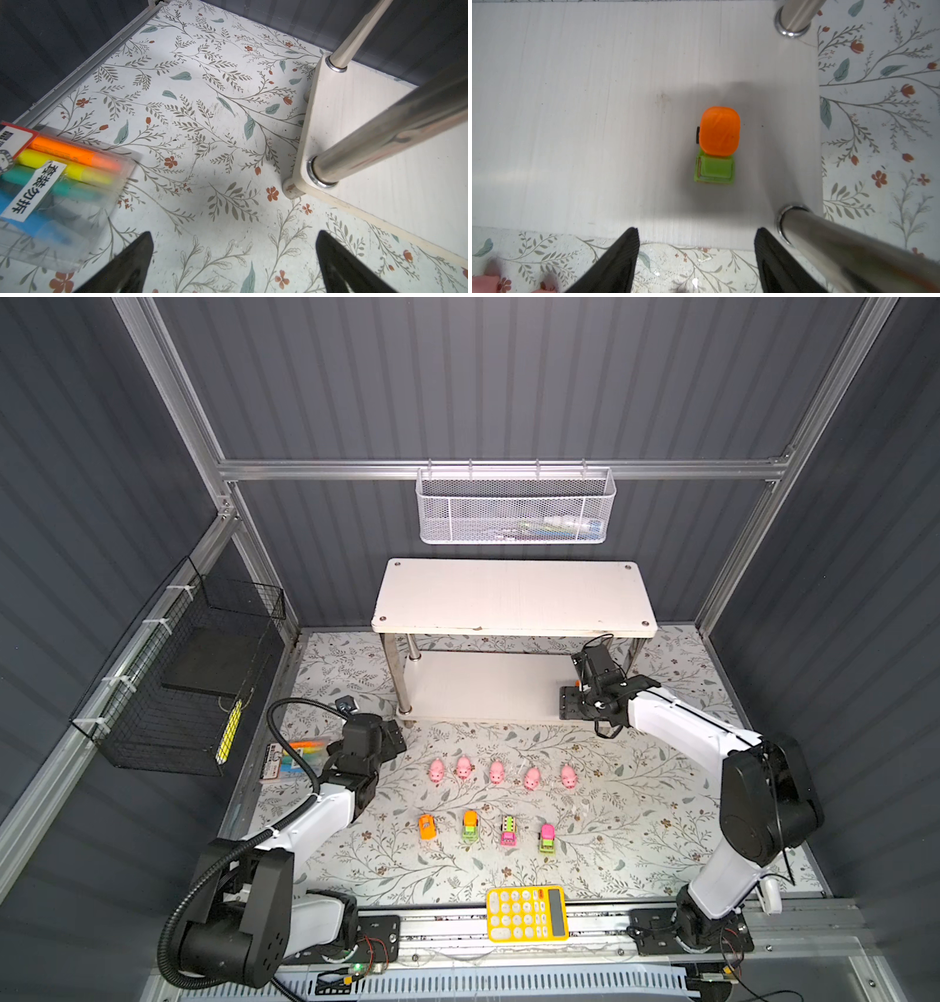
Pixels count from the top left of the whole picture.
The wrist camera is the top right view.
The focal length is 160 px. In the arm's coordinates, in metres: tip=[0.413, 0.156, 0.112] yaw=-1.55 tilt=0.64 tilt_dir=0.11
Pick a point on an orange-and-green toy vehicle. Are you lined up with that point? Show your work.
Orange-and-green toy vehicle: at (716, 147)
Where the gripper would land, going straight down: (699, 219)
Offset right in the image ≈ 0.013 m
Offset up in the image ≈ 0.049 m
Image right, in the arm's axes = (cos(yaw), sin(yaw)) = (cos(-1.55), sin(-1.55)) = (0.021, -1.000)
Image up, in the arm's axes = (-sin(yaw), cos(yaw)) = (1.000, 0.021)
Move = offset right * image right + offset up * image up = 0.013 * (0.021, -1.000) + 0.049 * (1.000, 0.021) = (0.049, -0.012) m
Goal = tip + move = (0.413, 0.156) + (0.049, -0.012) = (0.462, 0.144) m
Length of the move = sqrt(0.049^2 + (-0.012)^2) = 0.050 m
Lined up (within 0.02 m)? 0.050 >= 0.02, so no
